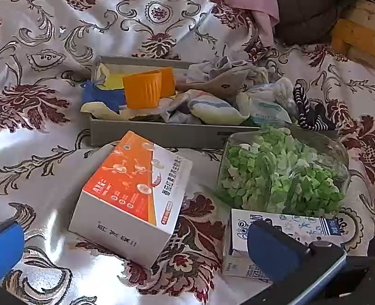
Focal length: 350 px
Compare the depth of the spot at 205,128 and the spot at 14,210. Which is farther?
The spot at 205,128.
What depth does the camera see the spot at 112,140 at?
Roughly 41 centimetres.
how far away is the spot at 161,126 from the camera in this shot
Roughly 41 centimetres.
